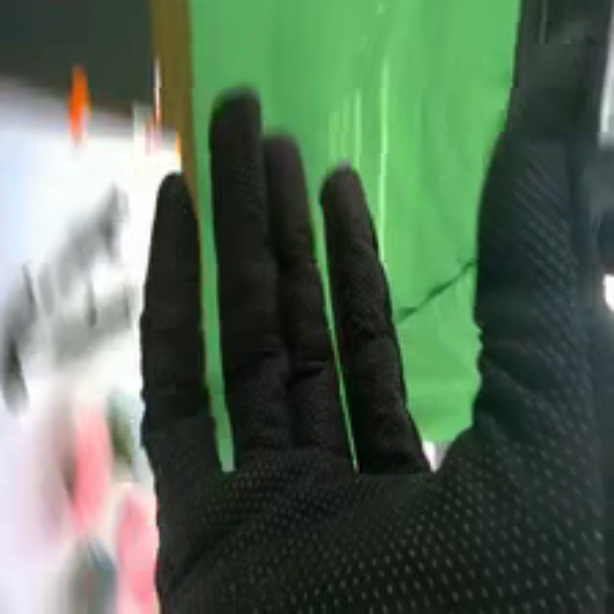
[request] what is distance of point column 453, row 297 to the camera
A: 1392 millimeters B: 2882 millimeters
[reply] A
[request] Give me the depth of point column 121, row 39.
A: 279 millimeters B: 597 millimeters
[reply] A
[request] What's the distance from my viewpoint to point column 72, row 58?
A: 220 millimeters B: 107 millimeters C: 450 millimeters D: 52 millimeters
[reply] A
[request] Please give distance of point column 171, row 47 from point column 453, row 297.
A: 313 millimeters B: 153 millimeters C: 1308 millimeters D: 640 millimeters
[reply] C
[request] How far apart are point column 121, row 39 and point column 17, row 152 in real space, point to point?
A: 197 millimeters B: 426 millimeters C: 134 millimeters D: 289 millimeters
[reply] C
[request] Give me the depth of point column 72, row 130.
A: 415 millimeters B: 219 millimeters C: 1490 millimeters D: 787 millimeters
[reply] B
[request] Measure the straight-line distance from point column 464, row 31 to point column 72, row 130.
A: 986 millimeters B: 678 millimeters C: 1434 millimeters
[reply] C
